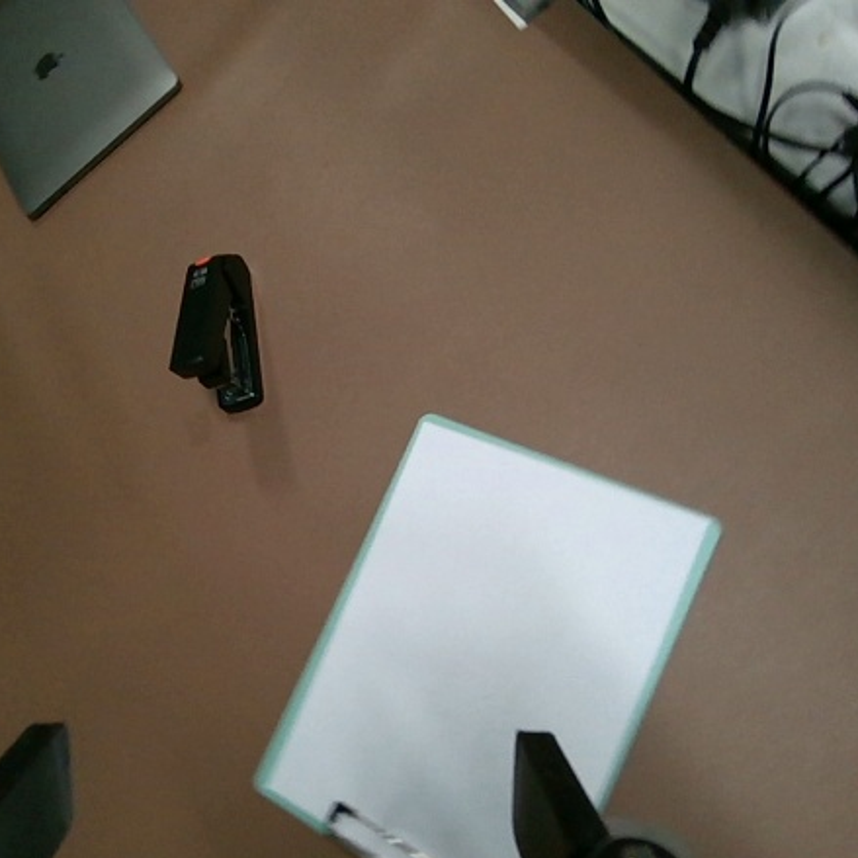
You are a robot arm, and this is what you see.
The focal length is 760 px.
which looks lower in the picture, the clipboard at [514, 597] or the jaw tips The jaw tips are lower in the picture.
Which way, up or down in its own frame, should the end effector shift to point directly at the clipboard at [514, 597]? Move the gripper down.
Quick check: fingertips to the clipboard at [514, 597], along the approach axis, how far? Around 352 millimeters to go.
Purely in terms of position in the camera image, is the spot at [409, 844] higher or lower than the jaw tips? In the camera image, the spot at [409, 844] appears lower than the jaw tips.
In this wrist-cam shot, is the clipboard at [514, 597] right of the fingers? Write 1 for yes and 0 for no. 1
